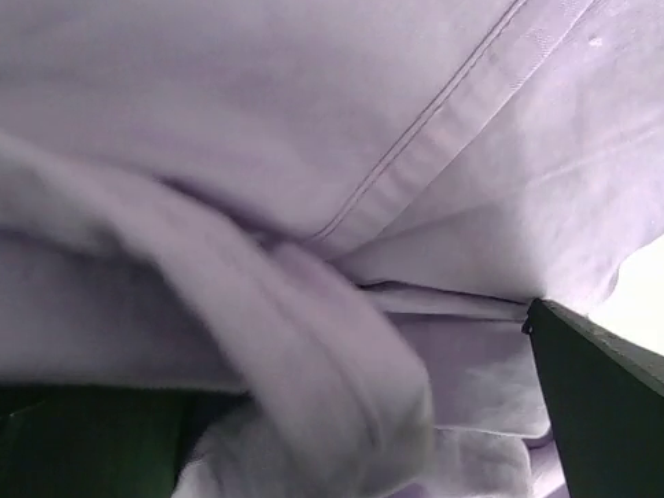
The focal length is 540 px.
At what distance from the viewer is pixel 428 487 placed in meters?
0.14

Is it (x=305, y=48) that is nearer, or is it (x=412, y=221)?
(x=305, y=48)

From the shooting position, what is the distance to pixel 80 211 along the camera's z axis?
0.309 ft

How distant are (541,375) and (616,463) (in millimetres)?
43

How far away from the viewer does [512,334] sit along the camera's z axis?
0.482 ft

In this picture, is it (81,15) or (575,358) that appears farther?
(575,358)

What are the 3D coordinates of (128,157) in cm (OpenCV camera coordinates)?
(-3.9, -1.8, 10.6)

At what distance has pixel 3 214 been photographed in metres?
0.10

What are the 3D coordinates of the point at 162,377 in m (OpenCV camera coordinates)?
(-0.032, 0.025, 0.106)

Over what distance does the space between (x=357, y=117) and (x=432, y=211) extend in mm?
32

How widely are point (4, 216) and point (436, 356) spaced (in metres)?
0.10

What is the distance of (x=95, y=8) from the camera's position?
0.307 feet

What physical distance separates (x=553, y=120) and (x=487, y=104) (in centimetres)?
2.1

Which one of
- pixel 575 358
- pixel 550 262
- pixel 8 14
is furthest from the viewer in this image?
pixel 550 262

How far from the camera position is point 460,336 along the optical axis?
0.476 feet

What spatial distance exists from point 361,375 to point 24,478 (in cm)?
5.9

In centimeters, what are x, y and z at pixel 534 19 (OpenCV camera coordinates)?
(4.0, -4.6, 10.4)

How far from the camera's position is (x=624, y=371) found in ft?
0.30

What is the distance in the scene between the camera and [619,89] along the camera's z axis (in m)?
0.12

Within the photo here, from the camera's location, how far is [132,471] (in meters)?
0.11

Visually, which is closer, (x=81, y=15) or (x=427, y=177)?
(x=81, y=15)

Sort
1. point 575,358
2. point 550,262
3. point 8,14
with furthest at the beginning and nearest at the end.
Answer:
point 550,262 → point 575,358 → point 8,14

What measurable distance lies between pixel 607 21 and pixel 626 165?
4.1 cm
